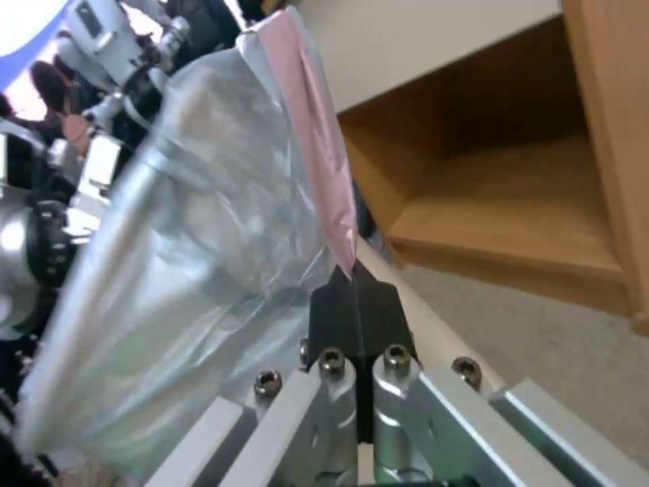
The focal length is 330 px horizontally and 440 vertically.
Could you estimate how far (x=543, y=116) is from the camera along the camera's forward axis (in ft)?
1.855

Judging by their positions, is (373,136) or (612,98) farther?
(373,136)

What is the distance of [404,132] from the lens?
681 mm

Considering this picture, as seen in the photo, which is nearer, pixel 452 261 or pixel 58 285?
pixel 58 285

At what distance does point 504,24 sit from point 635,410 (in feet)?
1.014

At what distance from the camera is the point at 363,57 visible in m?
0.452

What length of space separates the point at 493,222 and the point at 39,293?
56.8cm

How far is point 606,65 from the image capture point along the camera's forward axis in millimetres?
293

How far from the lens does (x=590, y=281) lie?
15.23 inches

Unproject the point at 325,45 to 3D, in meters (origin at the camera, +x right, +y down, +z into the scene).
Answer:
(0.000, -0.220, 0.485)

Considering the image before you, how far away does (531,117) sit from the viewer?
0.583 m

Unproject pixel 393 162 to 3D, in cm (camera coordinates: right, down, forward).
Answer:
(13.7, -12.5, 67.0)

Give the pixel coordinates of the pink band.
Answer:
[317,136]

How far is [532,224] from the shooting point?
0.446 m

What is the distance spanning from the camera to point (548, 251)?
408mm

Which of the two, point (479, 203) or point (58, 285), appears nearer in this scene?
point (58, 285)

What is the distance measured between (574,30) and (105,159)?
1.434ft

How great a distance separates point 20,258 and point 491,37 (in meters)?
0.483
